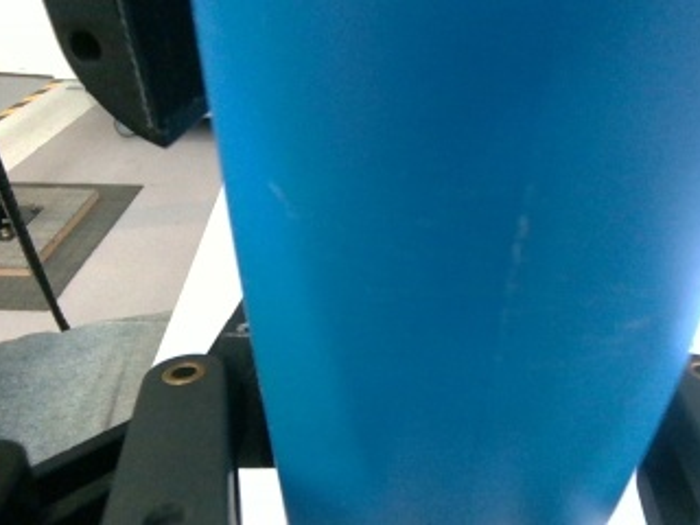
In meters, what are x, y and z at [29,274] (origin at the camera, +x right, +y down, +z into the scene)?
(-0.773, 0.029, 1.173)

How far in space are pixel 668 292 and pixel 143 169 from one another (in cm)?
174.4

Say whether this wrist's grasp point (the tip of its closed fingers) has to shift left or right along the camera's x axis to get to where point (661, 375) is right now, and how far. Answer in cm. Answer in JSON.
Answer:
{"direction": "right", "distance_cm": 2.4}

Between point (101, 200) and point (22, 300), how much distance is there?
448mm

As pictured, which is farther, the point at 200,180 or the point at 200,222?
the point at 200,180

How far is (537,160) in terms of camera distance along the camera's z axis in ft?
0.124

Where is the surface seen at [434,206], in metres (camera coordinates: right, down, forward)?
(0.007, -0.005, 0.041)

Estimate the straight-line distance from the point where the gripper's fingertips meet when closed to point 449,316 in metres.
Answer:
0.065

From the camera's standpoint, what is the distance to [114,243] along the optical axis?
1283 mm

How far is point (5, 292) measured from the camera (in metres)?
1.122

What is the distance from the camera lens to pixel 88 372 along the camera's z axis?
0.331m

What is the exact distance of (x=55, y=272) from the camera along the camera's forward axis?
1.191 meters

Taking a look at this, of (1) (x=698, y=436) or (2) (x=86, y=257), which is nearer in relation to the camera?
(1) (x=698, y=436)

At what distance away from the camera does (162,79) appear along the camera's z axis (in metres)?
0.089

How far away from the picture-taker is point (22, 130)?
184.1 centimetres

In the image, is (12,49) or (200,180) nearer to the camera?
(200,180)

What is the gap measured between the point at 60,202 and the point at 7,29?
1.452 m

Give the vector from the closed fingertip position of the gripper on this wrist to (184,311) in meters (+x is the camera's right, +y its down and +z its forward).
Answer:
(-0.099, 0.017, 0.136)

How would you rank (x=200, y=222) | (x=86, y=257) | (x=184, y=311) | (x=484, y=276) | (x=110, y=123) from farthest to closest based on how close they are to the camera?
1. (x=110, y=123)
2. (x=200, y=222)
3. (x=86, y=257)
4. (x=184, y=311)
5. (x=484, y=276)

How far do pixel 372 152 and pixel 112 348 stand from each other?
1.186ft

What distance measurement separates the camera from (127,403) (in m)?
0.324

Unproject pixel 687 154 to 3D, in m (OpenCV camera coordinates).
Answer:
(0.029, -0.009, 0.039)

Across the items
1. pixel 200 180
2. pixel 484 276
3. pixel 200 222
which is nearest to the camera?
pixel 484 276

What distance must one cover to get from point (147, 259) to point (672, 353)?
51.33 inches

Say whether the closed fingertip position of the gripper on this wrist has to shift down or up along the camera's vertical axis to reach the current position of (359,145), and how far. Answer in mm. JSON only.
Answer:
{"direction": "up", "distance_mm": 18}

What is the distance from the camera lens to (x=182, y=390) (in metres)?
0.072
